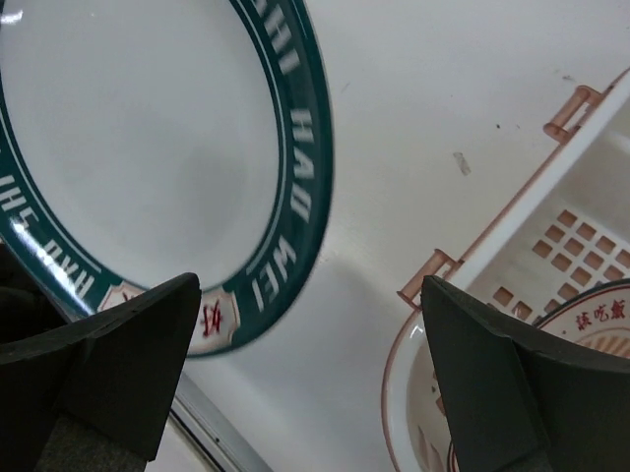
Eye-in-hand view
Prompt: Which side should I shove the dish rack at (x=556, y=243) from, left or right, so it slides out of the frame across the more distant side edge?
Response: right

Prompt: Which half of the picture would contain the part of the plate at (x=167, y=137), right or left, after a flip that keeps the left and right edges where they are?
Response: left

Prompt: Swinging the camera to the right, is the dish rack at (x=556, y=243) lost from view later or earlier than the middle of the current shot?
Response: later

